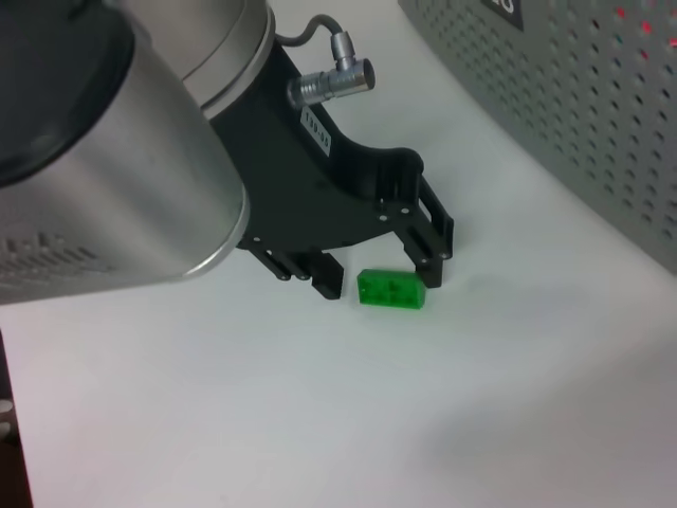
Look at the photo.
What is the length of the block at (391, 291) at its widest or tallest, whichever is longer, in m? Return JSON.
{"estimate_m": 0.034}
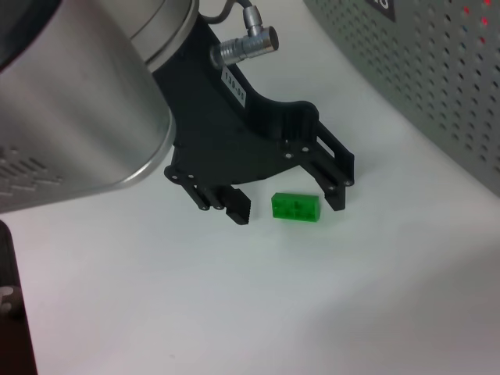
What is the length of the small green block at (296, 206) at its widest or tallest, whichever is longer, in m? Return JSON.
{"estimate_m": 0.034}
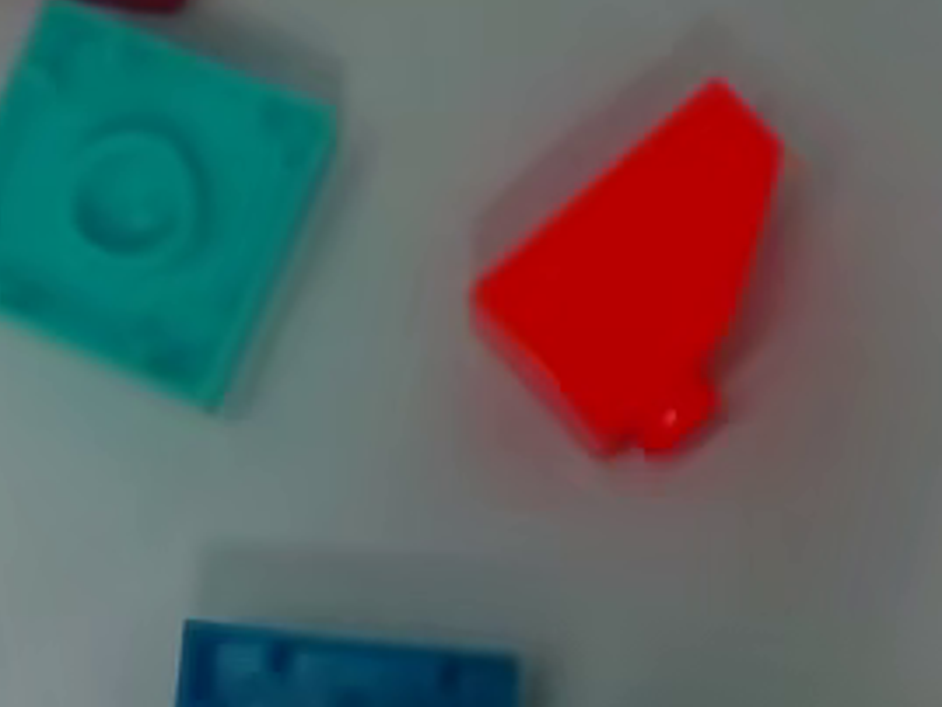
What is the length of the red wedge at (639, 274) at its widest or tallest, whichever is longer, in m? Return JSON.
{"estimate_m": 0.031}
